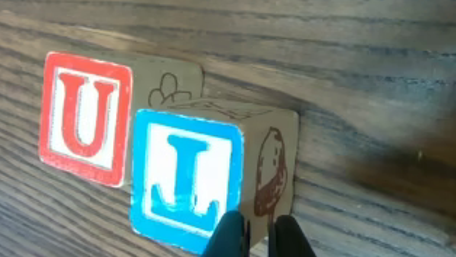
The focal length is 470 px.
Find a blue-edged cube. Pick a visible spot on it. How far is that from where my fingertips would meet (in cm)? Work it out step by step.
Where the fingertips would meet: pixel (270, 239), depth ≈ 9.5 cm
Blue-edged cube: pixel (215, 145), depth ≈ 10.2 cm
Forward = object depth - fingertip depth = 10.2 - 9.5 = 0.7 cm
Right of the fingertips ≈ -1.2 cm
Down from the fingertips ≈ -1.8 cm
Distance = sqrt(forward^2 + right^2 + down^2) = sqrt(0.7^2 + (-1.2)^2 + (-1.8)^2) = 2.3 cm
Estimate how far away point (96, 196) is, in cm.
15.8
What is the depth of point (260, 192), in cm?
10.8
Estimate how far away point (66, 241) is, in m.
0.165
